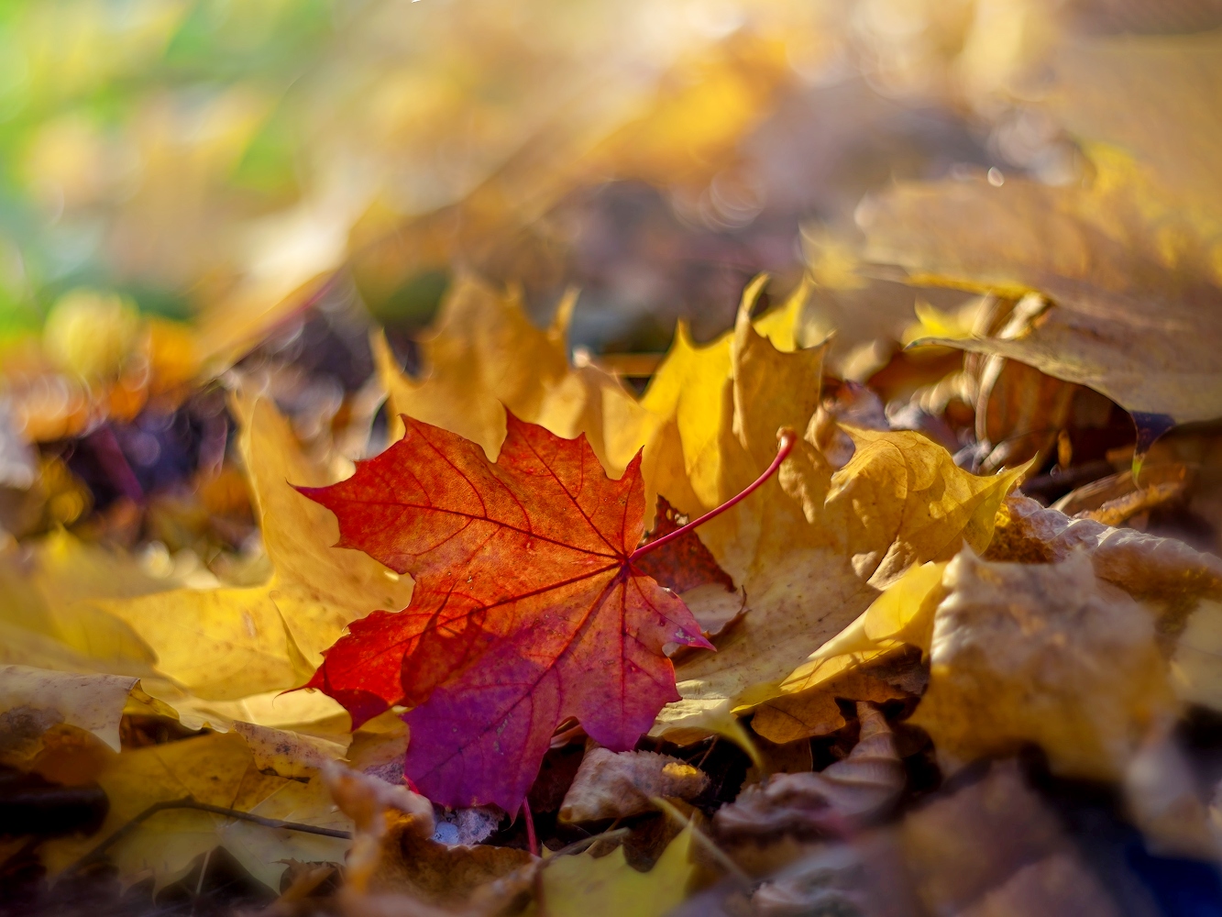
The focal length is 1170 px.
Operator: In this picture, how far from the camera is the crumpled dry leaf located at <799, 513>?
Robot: 283 mm.
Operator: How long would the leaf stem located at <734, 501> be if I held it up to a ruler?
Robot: 46 mm.
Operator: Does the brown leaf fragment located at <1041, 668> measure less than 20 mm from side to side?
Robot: No.
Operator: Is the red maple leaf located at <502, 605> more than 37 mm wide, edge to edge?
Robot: Yes.
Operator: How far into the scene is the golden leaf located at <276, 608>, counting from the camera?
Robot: 296 mm.
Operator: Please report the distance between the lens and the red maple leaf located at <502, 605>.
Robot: 259 mm.
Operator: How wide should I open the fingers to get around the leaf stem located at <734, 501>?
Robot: 2 mm.
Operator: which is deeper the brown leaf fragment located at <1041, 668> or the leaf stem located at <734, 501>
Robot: The leaf stem.
